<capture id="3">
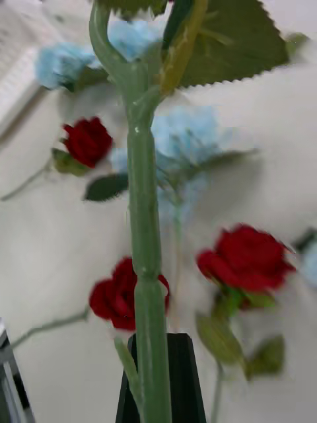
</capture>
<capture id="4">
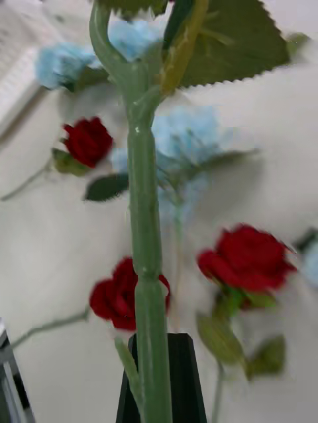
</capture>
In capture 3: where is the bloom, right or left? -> left
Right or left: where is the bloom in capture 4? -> left
